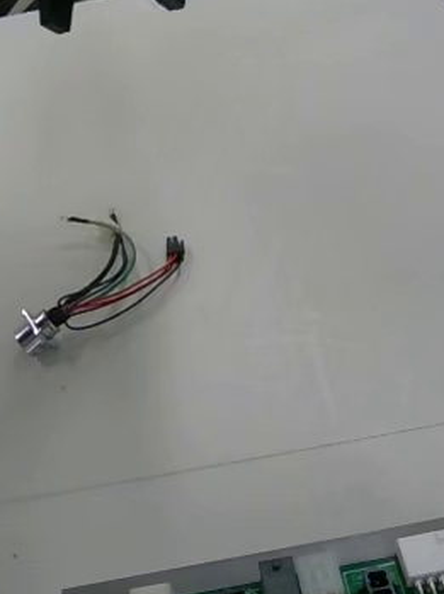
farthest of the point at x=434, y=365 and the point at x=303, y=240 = point at x=303, y=240
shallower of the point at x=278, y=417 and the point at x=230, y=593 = point at x=230, y=593
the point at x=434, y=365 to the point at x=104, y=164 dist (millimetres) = 419
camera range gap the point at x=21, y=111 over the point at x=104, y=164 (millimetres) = 117
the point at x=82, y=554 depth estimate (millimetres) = 422
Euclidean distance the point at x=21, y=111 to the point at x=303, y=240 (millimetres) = 460
